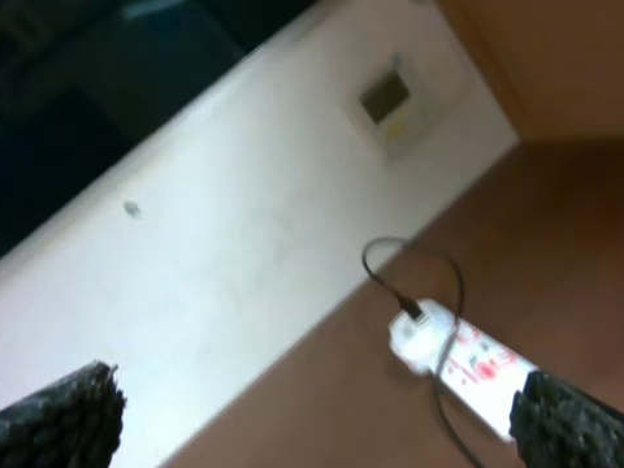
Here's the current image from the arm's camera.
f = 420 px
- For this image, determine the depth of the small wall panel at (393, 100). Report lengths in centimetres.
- 66.9 centimetres
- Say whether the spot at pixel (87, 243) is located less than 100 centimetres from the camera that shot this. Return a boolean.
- True
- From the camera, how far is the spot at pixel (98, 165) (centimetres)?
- 63.7 centimetres
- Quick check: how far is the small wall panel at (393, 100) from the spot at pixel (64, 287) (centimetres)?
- 56.3 centimetres
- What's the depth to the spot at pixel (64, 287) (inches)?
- 23.6 inches
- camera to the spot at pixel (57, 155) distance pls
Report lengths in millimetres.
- 622 millimetres
